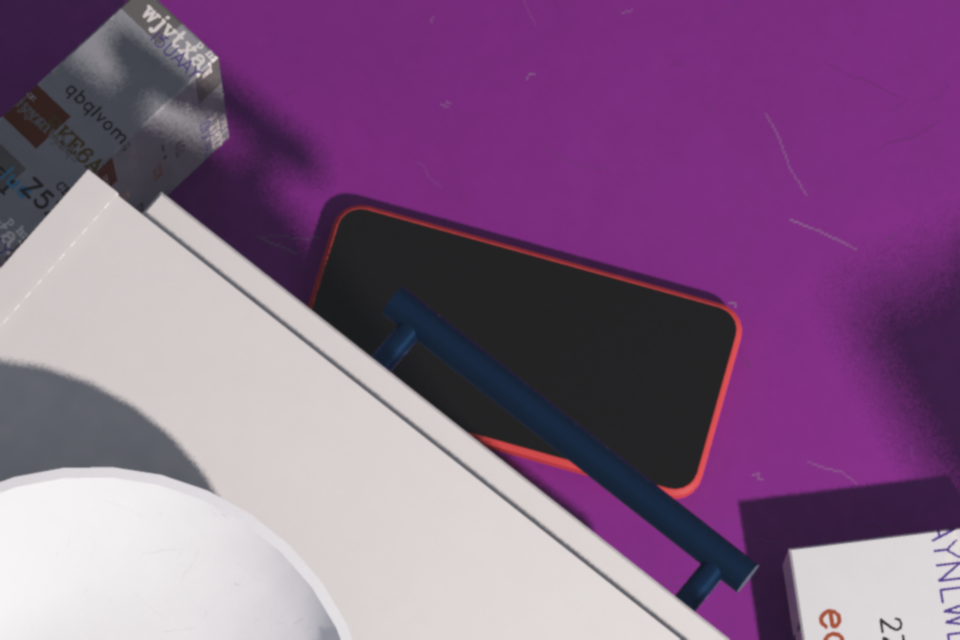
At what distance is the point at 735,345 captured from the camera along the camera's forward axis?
1.49m

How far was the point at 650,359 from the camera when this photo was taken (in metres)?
1.48

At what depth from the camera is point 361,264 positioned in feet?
4.89

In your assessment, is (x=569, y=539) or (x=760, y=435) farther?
(x=760, y=435)

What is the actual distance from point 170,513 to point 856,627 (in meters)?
0.35

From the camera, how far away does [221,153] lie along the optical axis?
151.2cm

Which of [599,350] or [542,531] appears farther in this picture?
[599,350]

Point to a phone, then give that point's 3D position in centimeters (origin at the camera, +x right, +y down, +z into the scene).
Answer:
(546, 333), at (2.4, 0.5, 148.6)

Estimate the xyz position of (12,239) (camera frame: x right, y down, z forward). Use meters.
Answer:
(-0.158, -0.027, 1.411)

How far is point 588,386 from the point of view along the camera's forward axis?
148.0cm

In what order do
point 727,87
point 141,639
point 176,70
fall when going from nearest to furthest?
1. point 141,639
2. point 176,70
3. point 727,87

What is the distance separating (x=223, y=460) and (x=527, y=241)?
0.32 metres

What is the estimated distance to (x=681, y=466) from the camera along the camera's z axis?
147.2 centimetres

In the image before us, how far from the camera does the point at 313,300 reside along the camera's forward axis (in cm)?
148.8

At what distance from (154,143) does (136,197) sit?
3.6 cm

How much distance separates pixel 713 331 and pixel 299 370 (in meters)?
0.30

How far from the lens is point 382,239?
4.904 feet

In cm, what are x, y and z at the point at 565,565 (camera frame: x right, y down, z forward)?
(2.5, 7.1, 119.8)
